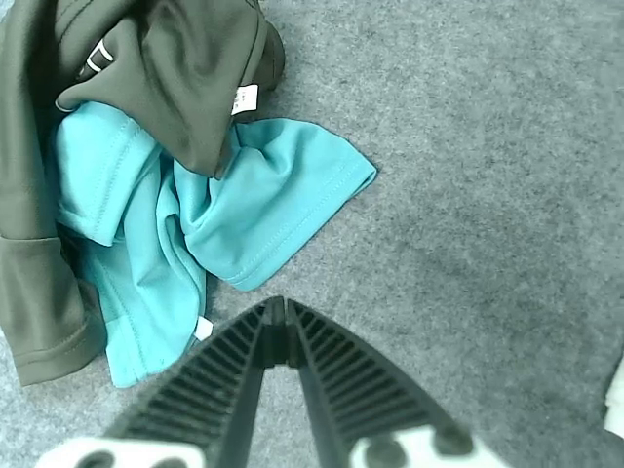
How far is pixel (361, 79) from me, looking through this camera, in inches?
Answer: That's 10.9 in.
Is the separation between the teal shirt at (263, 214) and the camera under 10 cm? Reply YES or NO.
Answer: NO
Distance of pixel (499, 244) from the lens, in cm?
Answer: It's roughly 26.3 cm from the lens.
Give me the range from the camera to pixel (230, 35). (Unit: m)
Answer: 0.223 m.
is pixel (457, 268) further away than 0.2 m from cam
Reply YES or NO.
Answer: YES
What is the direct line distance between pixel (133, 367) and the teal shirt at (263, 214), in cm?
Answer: Somewhere around 11.3 cm.
